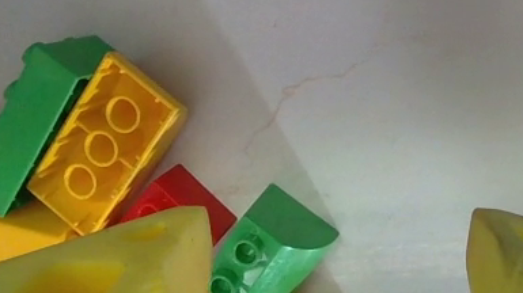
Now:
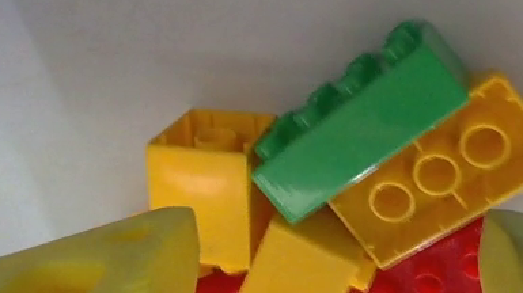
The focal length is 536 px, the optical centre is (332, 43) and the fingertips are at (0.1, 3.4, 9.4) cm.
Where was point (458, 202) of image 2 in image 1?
[126, 166]
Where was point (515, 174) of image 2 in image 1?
[148, 130]
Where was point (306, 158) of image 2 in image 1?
out of view
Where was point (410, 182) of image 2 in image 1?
[87, 160]
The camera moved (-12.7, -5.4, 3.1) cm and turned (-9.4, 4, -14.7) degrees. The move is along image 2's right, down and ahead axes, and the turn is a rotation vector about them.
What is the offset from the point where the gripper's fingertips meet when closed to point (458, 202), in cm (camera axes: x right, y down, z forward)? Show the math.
Match in image 1: (126, 166)
Lens distortion: small
With the camera's turn undone = (126, 166) rotated by (9.4, -4, 14.7) degrees = (72, 18)
Parallax in x = 72 − 458 = -386 px
Pixels from centre = 72 − 332 = -260 px
Depth = (focal length × move right − pixels from centre × move ahead) / parallax = (536 × (-12.7) − (-260) × 3.1) / (-386) = (-6807.2 − (-806)) / (-386) = -6001.2 / (-386) = 15.5 cm
Right of the camera = (x − centre x) × depth / focal length = (458 − 332) × 15.5 / 536 = 3.6 cm
Down from the camera = (y − centre y) × depth / focal length = (202 − 43) × 15.5 / 536 = 4.6 cm
Offset = (right, down, depth) − fingertips = (3.6, 4.6, 15.5) − (0.1, 3.4, 9.4) = (3.5, 1.2, 6.1) cm
Between the fingers? no
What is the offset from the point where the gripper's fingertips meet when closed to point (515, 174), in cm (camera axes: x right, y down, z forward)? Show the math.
Match in image 1: (148, 130)
Lens distortion: small
With the camera's turn undone = (148, 130) rotated by (9.4, -4, 14.7) degrees = (101, -12)
Parallax in x = 101 − 515 = -414 px
Pixels from centre = 101 − 332 = -231 px
Depth = (focal length × move right − pixels from centre × move ahead) / parallax = (536 × (-12.7) − (-231) × 3.1) / (-414) = (-6807.2 − (-716.1)) / (-414) = -6091.1 / (-414) = 14.7 cm
Right of the camera = (x − centre x) × depth / focal length = (515 − 332) × 14.7 / 536 = 5.0 cm
Down from the camera = (y − centre y) × depth / focal length = (174 − 43) × 14.7 / 536 = 3.6 cm
Offset = (right, down, depth) − fingertips = (5.0, 3.6, 14.7) − (0.1, 3.4, 9.4) = (4.9, 0.2, 5.3) cm
Between the fingers? no
